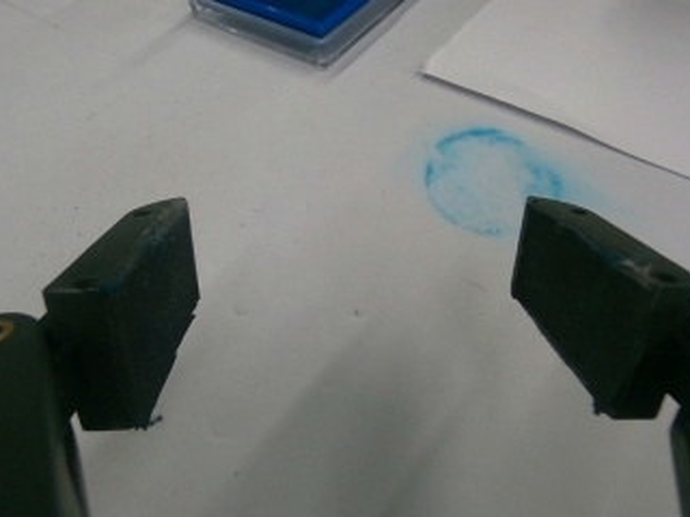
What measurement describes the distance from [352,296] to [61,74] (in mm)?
187

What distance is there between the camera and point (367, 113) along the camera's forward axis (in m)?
0.19

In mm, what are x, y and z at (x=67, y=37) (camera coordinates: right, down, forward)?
(-144, -115, 238)

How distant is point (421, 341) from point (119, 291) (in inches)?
3.45

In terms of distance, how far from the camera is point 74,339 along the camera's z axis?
0.227 feet

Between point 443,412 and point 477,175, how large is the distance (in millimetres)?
85

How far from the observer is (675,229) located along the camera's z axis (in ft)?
0.49

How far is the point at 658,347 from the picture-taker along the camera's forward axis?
0.229 feet

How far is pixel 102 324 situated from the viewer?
68 mm

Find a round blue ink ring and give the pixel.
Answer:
[494, 182]

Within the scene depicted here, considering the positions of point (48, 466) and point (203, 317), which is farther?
point (203, 317)

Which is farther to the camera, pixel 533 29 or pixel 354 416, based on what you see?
pixel 533 29

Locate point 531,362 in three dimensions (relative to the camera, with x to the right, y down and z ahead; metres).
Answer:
(0.051, 0.029, 0.129)

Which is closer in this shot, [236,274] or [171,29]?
[236,274]

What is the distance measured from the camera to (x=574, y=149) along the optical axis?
0.558 ft

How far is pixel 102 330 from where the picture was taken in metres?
0.07

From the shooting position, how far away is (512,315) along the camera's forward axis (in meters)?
0.14

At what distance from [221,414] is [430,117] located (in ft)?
0.43
